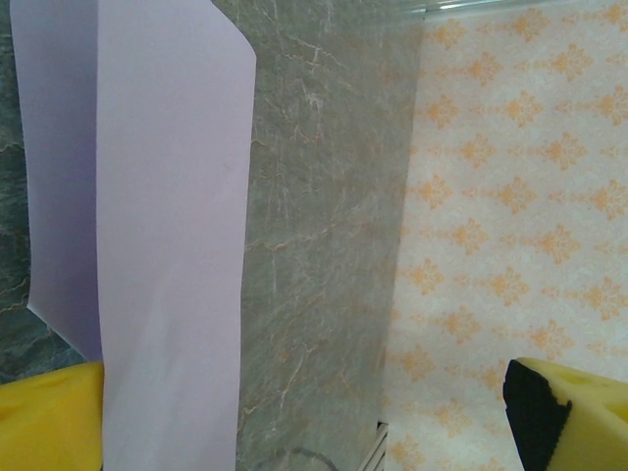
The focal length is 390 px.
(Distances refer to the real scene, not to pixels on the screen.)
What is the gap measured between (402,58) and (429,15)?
294mm

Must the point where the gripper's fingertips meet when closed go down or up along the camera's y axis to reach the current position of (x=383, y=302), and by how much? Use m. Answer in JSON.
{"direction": "down", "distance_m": 0.052}

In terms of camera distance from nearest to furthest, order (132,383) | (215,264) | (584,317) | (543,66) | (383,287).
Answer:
(132,383), (215,264), (383,287), (584,317), (543,66)

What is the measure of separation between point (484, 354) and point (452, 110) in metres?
0.403

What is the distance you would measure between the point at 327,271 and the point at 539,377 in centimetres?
22.5

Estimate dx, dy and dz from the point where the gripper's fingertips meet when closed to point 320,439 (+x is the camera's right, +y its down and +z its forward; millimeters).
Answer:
(8, 135, 228)

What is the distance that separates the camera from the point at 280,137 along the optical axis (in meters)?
0.213

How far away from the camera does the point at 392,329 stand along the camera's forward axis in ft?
2.110

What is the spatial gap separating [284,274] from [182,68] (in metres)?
0.134

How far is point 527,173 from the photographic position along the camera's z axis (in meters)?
0.597

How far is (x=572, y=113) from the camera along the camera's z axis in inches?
22.96

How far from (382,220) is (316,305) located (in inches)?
7.89

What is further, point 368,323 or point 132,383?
point 368,323

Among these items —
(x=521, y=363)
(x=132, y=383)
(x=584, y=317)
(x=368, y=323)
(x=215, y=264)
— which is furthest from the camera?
(x=584, y=317)

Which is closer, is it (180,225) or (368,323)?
(180,225)

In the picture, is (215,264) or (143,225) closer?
(143,225)

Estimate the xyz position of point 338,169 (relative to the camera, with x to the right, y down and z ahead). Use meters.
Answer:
(0.022, -0.052, 0.302)

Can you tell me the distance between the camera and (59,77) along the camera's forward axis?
0.096 meters

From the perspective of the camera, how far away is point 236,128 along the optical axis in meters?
0.159

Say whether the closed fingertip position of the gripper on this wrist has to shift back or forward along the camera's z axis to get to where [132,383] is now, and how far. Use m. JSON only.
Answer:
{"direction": "forward", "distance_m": 0.022}

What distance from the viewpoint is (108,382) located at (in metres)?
0.087

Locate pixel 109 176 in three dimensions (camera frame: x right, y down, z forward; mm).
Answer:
(-55, -17, 105)

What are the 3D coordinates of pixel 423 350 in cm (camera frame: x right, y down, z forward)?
(18.4, 18.4, 61.9)

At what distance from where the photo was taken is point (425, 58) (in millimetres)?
687

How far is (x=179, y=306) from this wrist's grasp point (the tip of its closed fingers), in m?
0.061

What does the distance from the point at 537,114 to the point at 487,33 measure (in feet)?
0.558

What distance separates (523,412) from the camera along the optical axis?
0.277 ft
